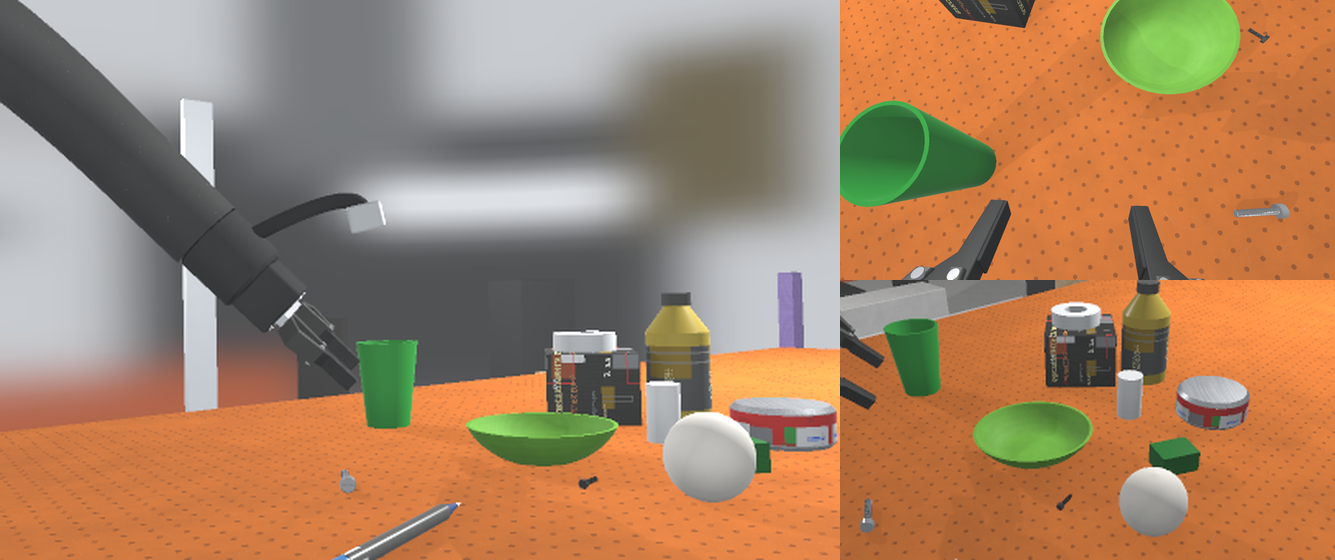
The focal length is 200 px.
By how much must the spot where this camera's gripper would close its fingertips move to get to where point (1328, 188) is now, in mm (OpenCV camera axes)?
(214, -2, 44)

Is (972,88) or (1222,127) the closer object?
(1222,127)

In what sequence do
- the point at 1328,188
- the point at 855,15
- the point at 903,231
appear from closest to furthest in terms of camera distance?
the point at 1328,188, the point at 903,231, the point at 855,15

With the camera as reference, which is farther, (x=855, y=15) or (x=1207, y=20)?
(x=855, y=15)

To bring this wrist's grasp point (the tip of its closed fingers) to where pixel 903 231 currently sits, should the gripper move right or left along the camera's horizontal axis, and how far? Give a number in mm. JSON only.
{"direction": "left", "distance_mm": 176}

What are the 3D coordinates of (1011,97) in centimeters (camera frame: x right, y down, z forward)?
(-8.4, -4.7, 22.0)

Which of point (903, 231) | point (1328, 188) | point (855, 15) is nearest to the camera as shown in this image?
point (1328, 188)

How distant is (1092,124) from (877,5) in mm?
348

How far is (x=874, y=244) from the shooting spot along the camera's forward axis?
0.662ft

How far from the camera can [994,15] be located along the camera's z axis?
230 millimetres

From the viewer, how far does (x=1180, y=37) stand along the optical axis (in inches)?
8.22

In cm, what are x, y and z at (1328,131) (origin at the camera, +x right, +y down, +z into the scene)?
(21.5, -0.8, 17.7)

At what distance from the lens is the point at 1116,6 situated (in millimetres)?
199

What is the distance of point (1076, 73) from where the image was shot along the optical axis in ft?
0.714

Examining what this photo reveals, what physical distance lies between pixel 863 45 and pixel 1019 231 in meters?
0.323

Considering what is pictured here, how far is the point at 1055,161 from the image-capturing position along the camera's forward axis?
19.9 cm

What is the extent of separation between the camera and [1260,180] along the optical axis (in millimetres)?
175

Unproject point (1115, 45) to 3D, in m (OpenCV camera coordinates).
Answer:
(0.029, -0.098, 0.205)

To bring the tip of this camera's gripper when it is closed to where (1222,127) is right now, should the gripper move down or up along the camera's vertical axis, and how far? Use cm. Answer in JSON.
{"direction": "up", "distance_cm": 5.5}

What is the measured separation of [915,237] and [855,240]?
0.068 meters

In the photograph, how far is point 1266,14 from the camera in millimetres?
208

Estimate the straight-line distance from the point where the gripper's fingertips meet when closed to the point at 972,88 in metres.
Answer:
0.191

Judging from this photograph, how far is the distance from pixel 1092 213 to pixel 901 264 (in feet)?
0.635

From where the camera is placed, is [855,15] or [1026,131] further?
[855,15]

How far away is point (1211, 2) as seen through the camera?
192 mm

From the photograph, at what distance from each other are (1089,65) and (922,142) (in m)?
0.173

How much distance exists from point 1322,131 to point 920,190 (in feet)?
1.060
